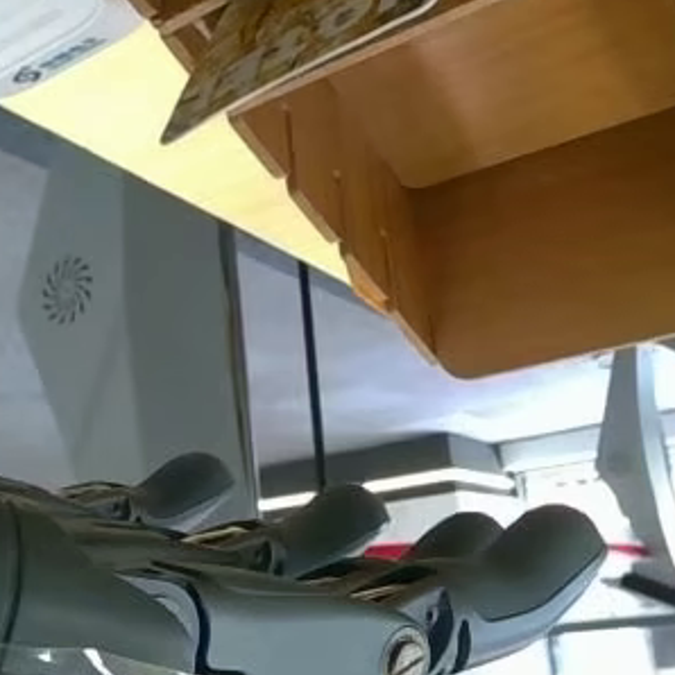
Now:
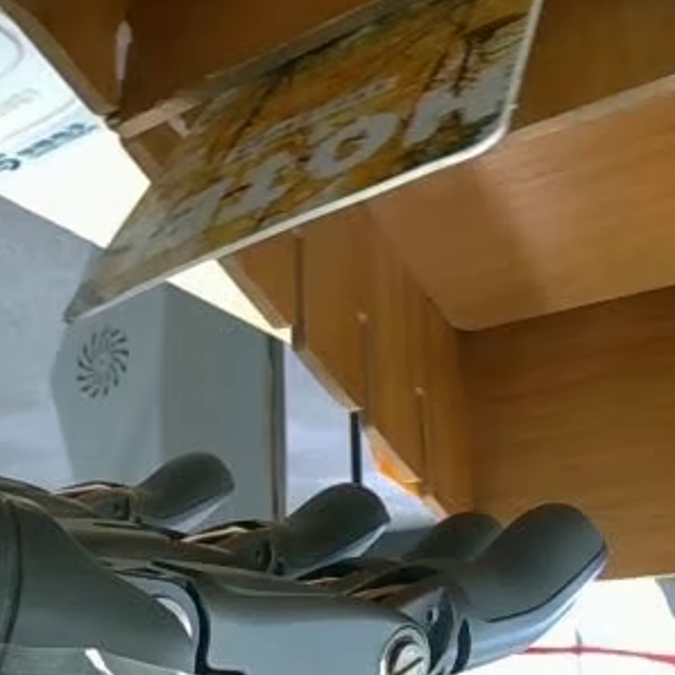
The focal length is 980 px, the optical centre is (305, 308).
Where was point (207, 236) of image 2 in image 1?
[258, 78]
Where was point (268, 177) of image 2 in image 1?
[291, 41]
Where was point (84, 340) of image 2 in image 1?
[47, 270]
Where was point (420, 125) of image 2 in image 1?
[386, 0]
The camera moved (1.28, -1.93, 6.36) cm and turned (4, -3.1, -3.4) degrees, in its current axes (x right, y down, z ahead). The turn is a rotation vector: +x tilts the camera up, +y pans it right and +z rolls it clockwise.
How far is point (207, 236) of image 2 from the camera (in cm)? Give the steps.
In image 1: (258, 78)
Lens distortion: small
Without the rotation = (258, 78) rotated by (-4, 3.1, 3.4) degrees = (323, 148)
Disparity in x = 323 − 207 = 116 px
Pixels from centre = 323 − 305 = 18 px
Depth = (focal length × move right − pixels from centre × move ahead) / disparity = (980 × 1.28 − 18 × 6.36) / 116 = (1254.4 − 114.48) / 116 = 1139.92 / 116 = 9.8 cm
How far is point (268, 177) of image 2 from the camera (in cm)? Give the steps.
In image 1: (291, 41)
Lens distortion: small
Without the rotation = (291, 41) rotated by (-4, 3.1, 3.4) degrees = (357, 114)
Disparity in x = 357 − 268 = 89 px
Pixels from centre = 357 − 305 = 52 px
Depth = (focal length × move right − pixels from centre × move ahead) / disparity = (980 × 1.28 − 52 × 6.36) / 89 = (1254.4 − 330.72) / 89 = 923.68 / 89 = 10.4 cm
